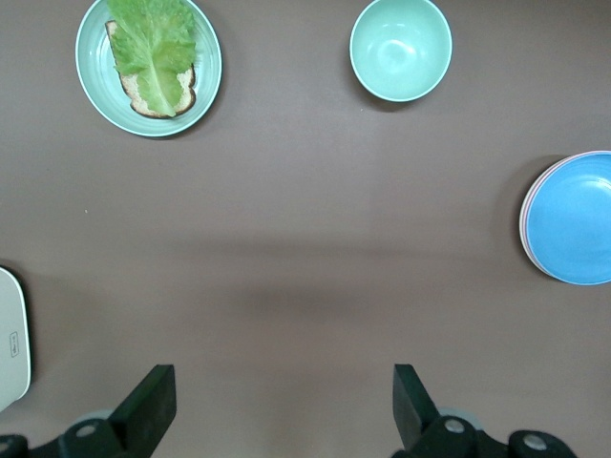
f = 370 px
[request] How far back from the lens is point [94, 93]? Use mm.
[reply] 512 millimetres.
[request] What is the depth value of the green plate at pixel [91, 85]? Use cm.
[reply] 51.1 centimetres.
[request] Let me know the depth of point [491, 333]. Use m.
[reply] 0.603 metres.
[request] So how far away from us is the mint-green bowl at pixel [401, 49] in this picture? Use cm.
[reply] 51.6 centimetres.
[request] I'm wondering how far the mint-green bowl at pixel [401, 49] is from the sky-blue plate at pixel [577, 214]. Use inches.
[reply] 14.2 inches.
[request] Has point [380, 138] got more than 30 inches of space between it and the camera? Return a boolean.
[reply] False
